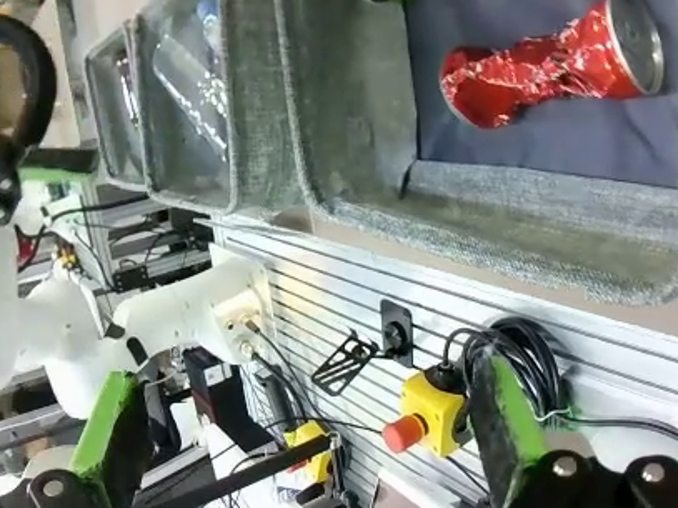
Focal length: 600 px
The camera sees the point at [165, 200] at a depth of 61.2 centimetres.
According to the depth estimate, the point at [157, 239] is 251.3 centimetres from the camera.
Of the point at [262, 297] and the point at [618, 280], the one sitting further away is the point at [262, 297].
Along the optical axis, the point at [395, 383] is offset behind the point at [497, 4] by 46.3 centimetres.
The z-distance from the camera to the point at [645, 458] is 10.0 centimetres.
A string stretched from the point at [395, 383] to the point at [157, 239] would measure 193.1 centimetres.
